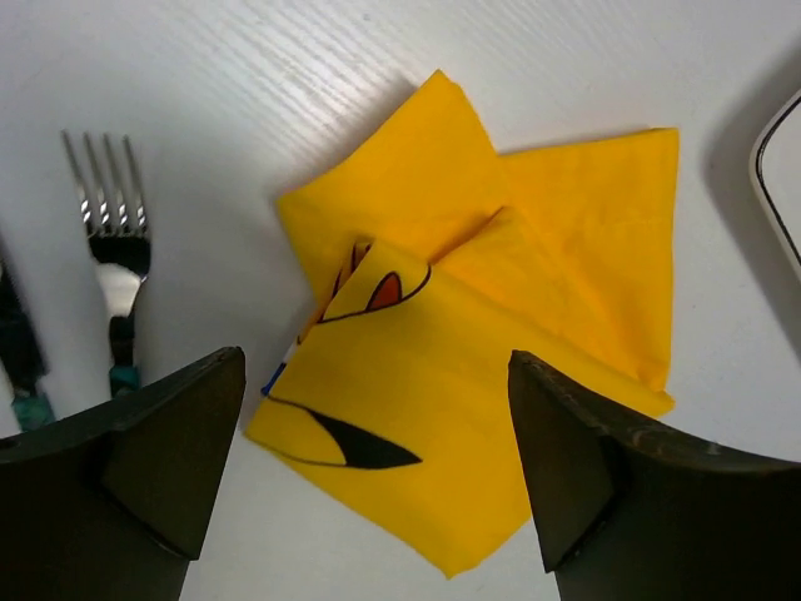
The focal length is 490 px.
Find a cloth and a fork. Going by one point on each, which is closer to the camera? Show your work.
Cloth: pixel (546, 241), depth ~ 24.7 cm
Fork: pixel (115, 219), depth ~ 19.9 cm
Compare the depths: 19.9 < 24.7
Answer: fork
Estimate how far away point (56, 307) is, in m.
0.204
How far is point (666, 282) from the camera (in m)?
0.271
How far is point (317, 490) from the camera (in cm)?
26.9
